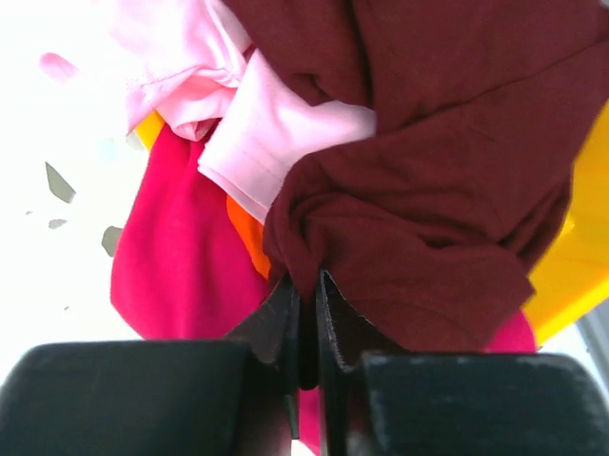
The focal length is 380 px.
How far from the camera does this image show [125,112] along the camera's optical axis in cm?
12.8

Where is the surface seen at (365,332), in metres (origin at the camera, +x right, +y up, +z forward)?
(0.012, -0.023, 0.085)

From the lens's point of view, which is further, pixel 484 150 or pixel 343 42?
pixel 484 150

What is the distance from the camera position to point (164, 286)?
164 mm

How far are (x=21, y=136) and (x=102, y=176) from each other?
4.8cm

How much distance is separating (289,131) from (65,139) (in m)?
0.152

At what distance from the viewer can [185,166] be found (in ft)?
0.538

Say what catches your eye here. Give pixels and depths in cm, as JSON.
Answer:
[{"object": "dark maroon t-shirt", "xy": [438, 172], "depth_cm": 15.7}, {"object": "yellow bin", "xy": [571, 266], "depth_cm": 25.2}, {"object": "orange t-shirt", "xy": [249, 232], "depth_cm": 16.5}, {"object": "magenta t-shirt", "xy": [182, 256], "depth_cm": 16.2}, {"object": "light pink t-shirt", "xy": [276, 142], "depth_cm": 15.0}]

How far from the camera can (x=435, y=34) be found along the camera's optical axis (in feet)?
0.444

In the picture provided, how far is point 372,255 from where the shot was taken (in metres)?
0.148

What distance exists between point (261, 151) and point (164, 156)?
1.81 inches

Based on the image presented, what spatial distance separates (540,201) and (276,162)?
0.455 ft

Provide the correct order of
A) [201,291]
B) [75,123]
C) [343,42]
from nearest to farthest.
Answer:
[343,42] < [201,291] < [75,123]

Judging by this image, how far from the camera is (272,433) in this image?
0.197 ft

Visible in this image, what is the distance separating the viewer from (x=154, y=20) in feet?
0.453

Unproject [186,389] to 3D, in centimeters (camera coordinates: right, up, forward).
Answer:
(-1.1, -1.3, 3.2)

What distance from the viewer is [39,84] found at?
0.213 meters

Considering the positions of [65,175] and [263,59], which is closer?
[263,59]
